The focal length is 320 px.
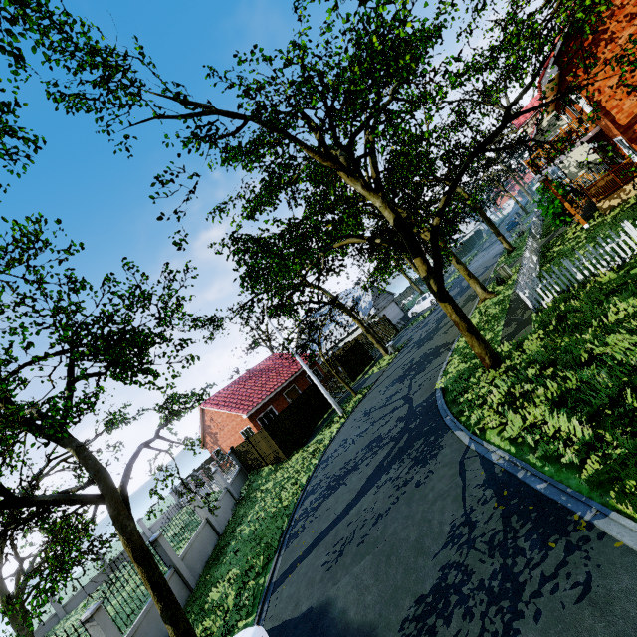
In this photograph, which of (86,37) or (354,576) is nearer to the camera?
(354,576)

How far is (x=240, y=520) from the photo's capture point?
1599 centimetres

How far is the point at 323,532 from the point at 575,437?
6.99m

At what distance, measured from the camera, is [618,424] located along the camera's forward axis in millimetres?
5398

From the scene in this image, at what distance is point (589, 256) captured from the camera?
1040 centimetres

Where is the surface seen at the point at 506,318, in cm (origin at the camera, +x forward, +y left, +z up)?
(1373, -809, -2)

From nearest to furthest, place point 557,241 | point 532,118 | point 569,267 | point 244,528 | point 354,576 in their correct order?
1. point 354,576
2. point 569,267
3. point 244,528
4. point 557,241
5. point 532,118

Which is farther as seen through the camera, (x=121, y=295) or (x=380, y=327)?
(x=380, y=327)

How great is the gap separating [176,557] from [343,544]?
28.8 ft

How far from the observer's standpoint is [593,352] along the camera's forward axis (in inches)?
285

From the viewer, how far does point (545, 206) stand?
18016 mm

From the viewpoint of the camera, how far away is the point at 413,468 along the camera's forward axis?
884 centimetres

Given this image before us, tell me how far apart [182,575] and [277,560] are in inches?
214

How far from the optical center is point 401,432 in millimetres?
11531

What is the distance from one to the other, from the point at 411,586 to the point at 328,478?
7.48 m

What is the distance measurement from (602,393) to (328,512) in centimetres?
807

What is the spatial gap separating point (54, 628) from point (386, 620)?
36.9 metres

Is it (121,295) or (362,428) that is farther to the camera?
(362,428)

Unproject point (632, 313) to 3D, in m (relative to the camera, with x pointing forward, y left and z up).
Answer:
(7.34, -7.23, 0.13)

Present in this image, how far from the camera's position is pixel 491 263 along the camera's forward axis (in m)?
32.0

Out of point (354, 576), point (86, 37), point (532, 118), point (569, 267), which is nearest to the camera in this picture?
point (354, 576)

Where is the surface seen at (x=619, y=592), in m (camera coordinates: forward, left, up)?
(3.54, -3.35, -3.05)

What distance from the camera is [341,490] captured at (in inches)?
428
